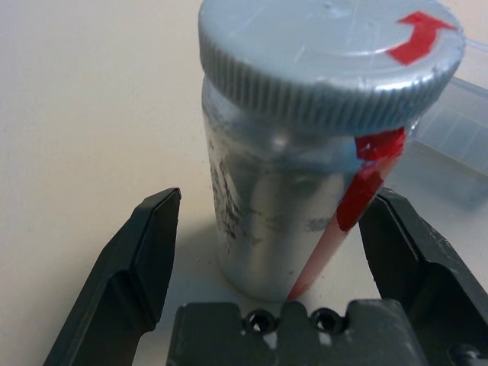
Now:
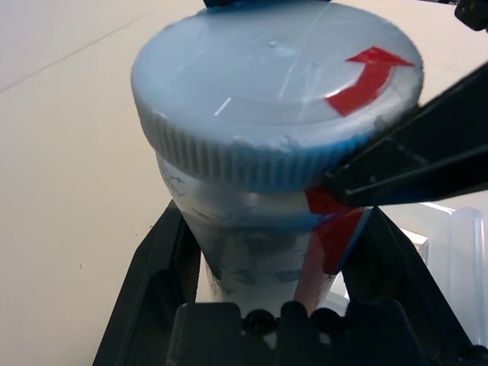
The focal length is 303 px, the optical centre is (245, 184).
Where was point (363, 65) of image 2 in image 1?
moved
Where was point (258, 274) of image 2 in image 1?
on the gripper
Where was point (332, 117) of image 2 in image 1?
moved
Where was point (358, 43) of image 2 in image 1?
moved
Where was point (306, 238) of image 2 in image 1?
on the gripper
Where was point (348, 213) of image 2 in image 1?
on the gripper
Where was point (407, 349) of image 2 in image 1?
on the gripper
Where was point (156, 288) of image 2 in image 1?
on the gripper
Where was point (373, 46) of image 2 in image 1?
moved
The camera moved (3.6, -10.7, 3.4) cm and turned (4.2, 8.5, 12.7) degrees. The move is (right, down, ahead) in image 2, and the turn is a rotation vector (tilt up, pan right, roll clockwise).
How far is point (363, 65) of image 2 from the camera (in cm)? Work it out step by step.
Match in image 1: it moved, so can't triangulate
Depth ≈ 6.1 cm
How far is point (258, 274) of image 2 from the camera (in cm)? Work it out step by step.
Match in image 1: it moves with the camera, so can't triangulate
Depth ≈ 8.6 cm
